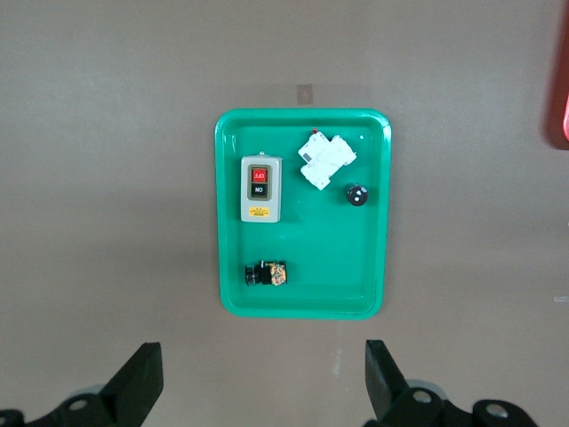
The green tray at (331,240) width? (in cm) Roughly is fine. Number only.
26

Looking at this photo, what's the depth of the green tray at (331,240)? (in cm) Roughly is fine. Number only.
57

